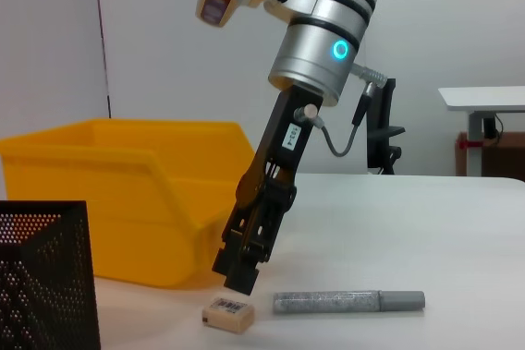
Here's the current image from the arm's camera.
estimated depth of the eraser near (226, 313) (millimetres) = 399
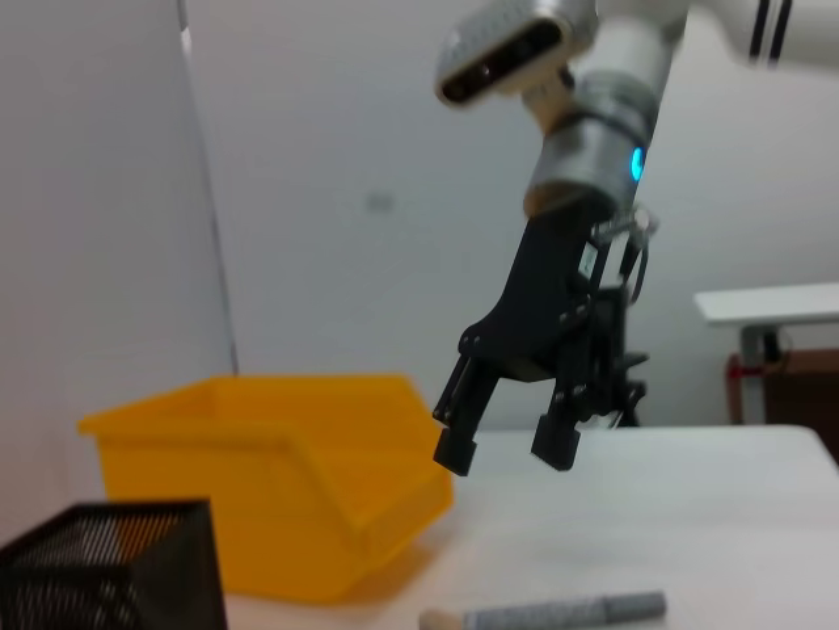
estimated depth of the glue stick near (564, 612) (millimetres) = 433
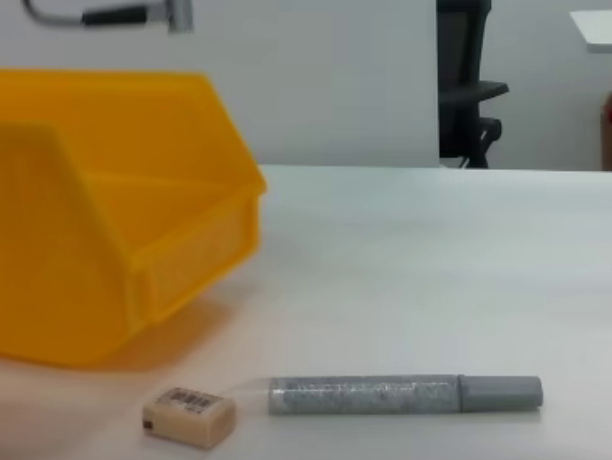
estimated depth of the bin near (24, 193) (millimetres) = 454
